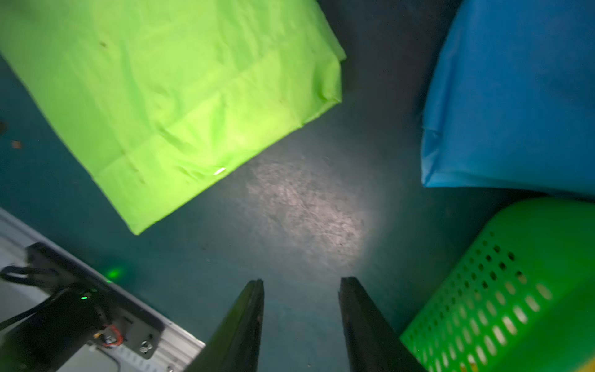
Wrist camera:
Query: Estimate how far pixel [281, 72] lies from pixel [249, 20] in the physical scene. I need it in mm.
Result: 31
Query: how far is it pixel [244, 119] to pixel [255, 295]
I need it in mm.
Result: 96
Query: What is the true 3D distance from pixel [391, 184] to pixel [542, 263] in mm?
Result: 82
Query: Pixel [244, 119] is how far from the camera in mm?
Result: 133
